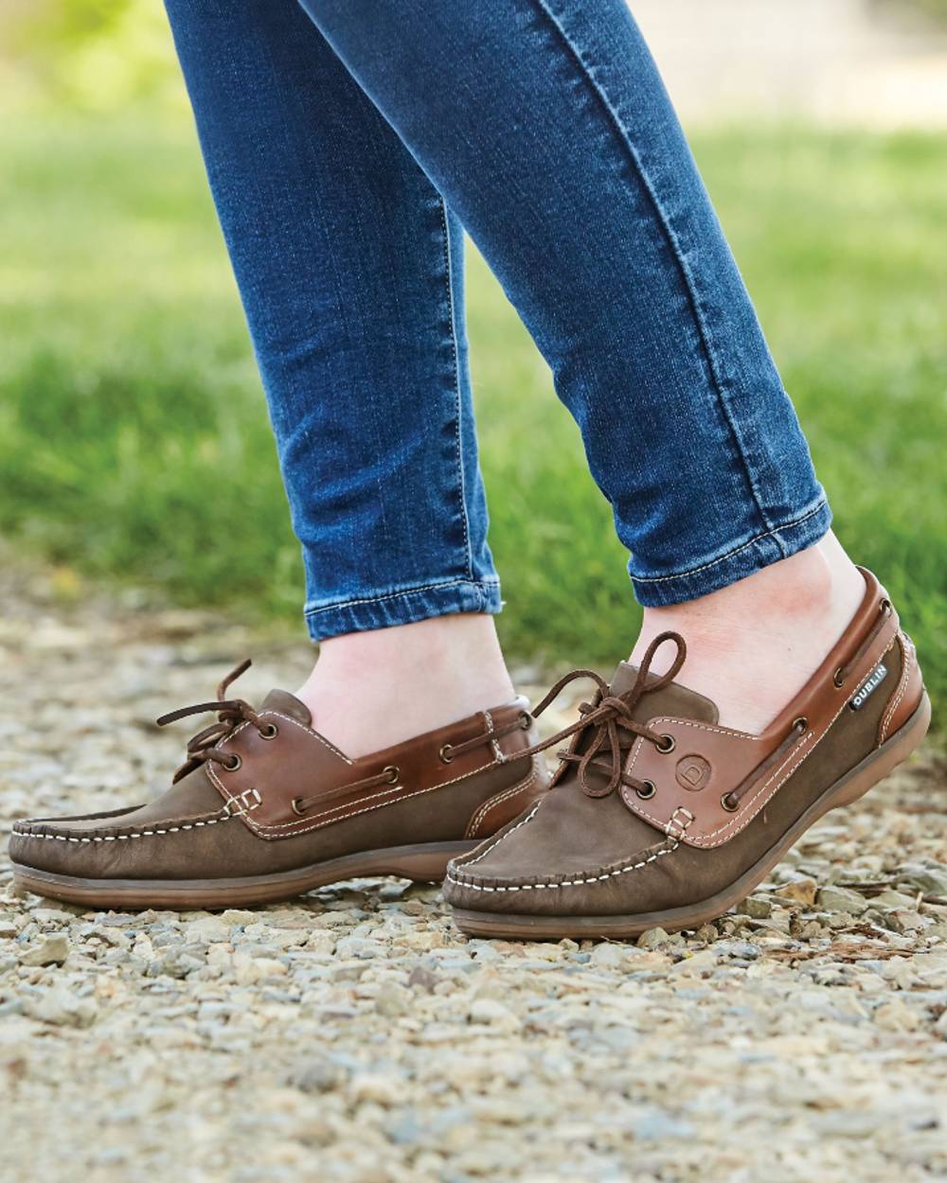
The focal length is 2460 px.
The longest side of the smooth leather panel at 337,771 is approximately 16 centimetres.
Seen from the camera, the brown leather boat shoe at 289,813 lies at a depth of 120 centimetres.
Relative to the camera, the laced bow knot at 610,720 sits at a depth of 115 centimetres.
In reality, the smooth leather panel at 337,771 is 5 centimetres wide.
In real life, the brown leather boat shoe at 289,813 is about 26 centimetres long.
